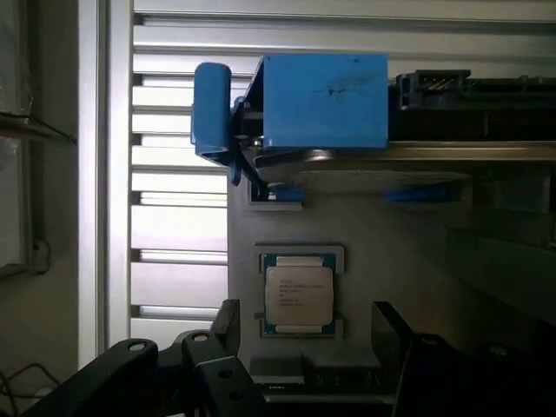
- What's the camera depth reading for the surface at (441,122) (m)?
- The surface at (441,122) sits about 0.075 metres away.
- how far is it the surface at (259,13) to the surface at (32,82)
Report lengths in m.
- Roughly 1.073 metres.
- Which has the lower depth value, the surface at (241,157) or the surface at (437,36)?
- the surface at (241,157)
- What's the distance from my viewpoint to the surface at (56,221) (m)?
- Close to 1.054 metres.
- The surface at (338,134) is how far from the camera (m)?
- About 0.069 metres.
